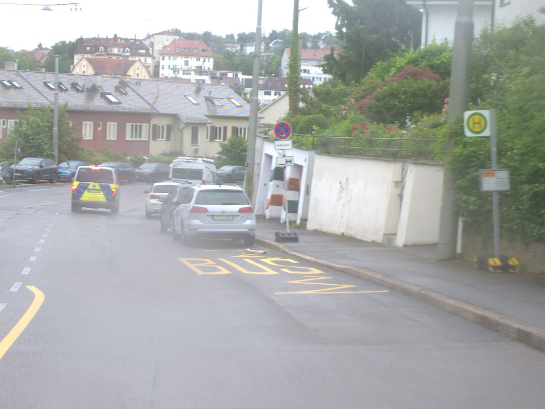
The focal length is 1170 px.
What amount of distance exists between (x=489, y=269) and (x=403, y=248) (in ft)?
20.3

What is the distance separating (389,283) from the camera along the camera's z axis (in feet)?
56.6

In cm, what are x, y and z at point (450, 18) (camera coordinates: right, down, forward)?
(785, -814, 5150)

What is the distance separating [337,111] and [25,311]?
31.9m

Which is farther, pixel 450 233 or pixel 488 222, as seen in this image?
pixel 450 233

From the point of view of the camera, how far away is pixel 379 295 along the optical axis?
640 inches

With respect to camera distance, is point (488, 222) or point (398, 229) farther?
point (398, 229)

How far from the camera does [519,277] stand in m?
17.4

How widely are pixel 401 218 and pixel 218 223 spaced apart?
165 inches

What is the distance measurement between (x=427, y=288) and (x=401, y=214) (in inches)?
434

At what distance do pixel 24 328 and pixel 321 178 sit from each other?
2423 cm

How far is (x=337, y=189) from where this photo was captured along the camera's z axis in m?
33.1

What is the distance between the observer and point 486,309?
13.3m

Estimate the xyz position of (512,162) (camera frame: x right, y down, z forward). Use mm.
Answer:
(3820, -666, 18653)

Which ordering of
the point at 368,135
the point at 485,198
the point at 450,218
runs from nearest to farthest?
the point at 485,198
the point at 450,218
the point at 368,135

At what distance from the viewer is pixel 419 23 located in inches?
2474

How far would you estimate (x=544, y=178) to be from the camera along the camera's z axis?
17.5m

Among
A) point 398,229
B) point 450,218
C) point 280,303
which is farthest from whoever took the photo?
point 398,229

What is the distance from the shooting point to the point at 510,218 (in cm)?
1912

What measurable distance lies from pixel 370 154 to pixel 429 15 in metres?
33.1

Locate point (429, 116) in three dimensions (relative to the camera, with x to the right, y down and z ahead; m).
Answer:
(4.27, -2.38, 31.93)

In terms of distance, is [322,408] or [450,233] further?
[450,233]

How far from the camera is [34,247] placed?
25840 mm
